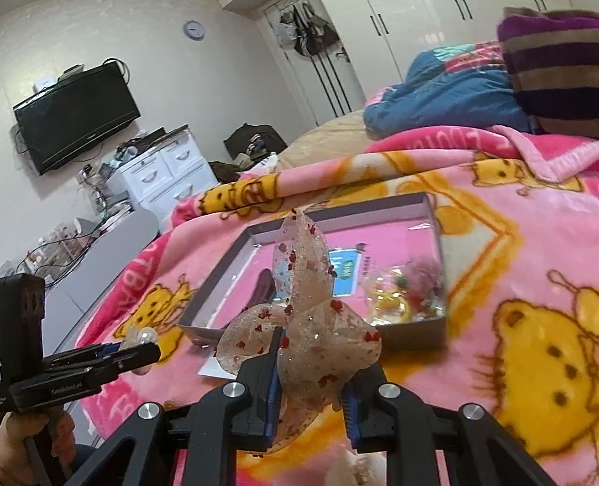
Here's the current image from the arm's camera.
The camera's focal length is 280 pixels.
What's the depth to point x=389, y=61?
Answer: 81.2 inches.
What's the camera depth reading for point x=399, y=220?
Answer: 15.1 inches.
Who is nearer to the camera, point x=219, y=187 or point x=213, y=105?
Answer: Point x=219, y=187.
